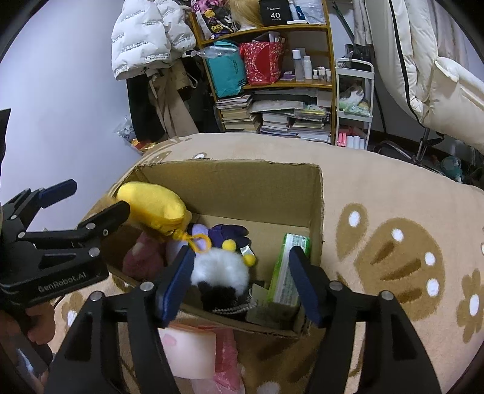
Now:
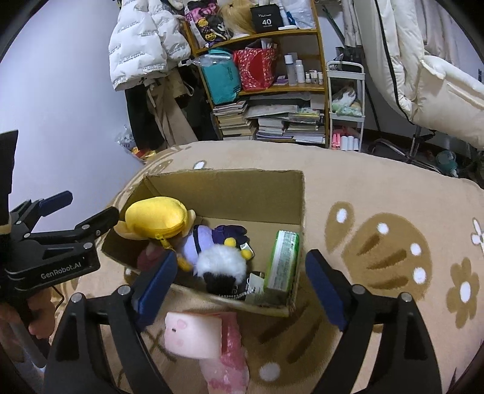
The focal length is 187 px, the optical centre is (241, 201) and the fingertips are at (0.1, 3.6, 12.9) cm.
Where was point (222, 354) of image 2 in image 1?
[216, 372]
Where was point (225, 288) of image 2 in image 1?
[223, 300]
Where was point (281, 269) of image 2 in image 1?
[289, 280]
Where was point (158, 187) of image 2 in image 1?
[151, 179]
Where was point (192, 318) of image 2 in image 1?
[183, 334]
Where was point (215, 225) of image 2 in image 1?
[212, 224]
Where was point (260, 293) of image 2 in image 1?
[263, 306]
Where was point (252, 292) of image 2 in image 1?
[255, 306]
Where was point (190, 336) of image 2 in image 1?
[180, 353]
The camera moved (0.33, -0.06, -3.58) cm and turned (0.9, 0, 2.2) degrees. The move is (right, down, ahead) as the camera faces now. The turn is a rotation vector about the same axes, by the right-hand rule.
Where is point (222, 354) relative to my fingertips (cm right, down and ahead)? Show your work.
Match in image 1: (216, 372)
Lens distortion: too large to triangulate
Estimated depth ≈ 16.4 cm
Right of the camera ≈ -2.2 cm
Down from the camera ≈ 18.0 cm
Offset = (right, down, depth) - fingertips = (-2.2, 18.0, 16.4) - (0.1, 3.6, 12.9) = (-2.3, 14.4, 3.5) cm
If I closed now, would that point be between the fingertips? no
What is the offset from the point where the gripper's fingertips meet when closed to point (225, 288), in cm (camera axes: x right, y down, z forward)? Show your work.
Match in image 1: (223, 300)
Lens distortion: too large to triangulate
Estimated depth ≈ 19.4 cm
Right of the camera ≈ -1.8 cm
Down from the camera ≈ 9.9 cm
Offset = (right, down, depth) - fingertips = (-1.8, 9.9, 19.4) - (0.1, 3.6, 12.9) = (-1.9, 6.3, 6.5) cm
If I closed now, would that point be between the fingertips? no
